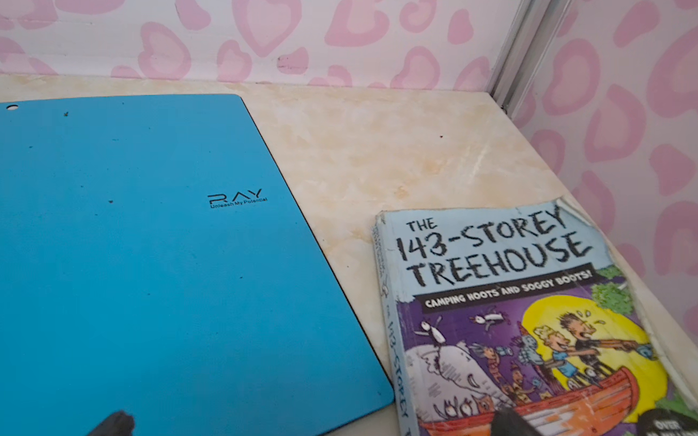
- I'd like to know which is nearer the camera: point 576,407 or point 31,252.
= point 576,407
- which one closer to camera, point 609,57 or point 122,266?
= point 122,266
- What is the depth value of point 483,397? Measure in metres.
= 0.170
